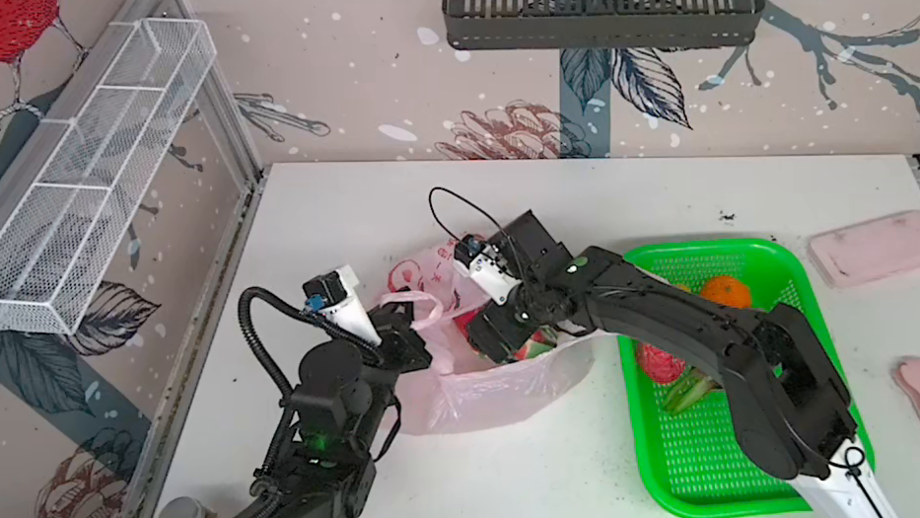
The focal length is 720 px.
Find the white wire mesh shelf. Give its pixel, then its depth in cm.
(55, 256), 72.7 cm
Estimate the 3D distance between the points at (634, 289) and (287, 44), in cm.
72.9
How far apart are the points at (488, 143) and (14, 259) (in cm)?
72.6
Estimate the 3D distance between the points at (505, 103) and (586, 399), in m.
0.525
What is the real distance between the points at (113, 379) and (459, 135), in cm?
62.9
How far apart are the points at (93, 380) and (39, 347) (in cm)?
10.5
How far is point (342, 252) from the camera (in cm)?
114.8
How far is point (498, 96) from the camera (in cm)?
119.7
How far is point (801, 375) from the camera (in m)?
0.632
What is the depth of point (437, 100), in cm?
120.1
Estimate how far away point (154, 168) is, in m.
0.815
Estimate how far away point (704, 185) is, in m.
1.236
